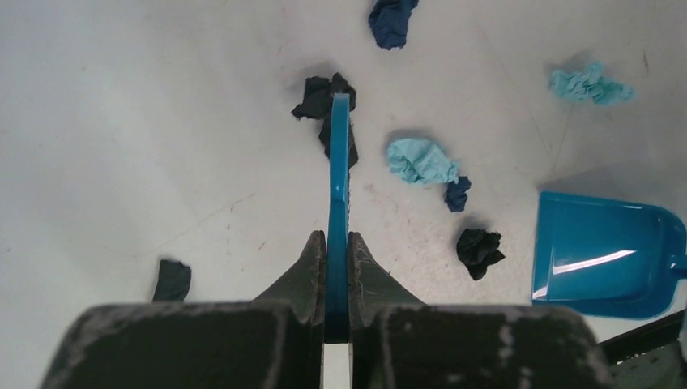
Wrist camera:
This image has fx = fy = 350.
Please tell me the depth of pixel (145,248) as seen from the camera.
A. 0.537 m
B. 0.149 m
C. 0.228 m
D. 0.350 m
D
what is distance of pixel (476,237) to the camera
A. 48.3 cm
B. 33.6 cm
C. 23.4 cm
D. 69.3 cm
B
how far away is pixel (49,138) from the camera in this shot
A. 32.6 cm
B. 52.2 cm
A
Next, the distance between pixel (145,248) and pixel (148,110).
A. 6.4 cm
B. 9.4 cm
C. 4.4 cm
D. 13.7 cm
D
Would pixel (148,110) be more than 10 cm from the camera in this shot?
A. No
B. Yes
B
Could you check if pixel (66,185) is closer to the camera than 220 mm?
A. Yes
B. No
B
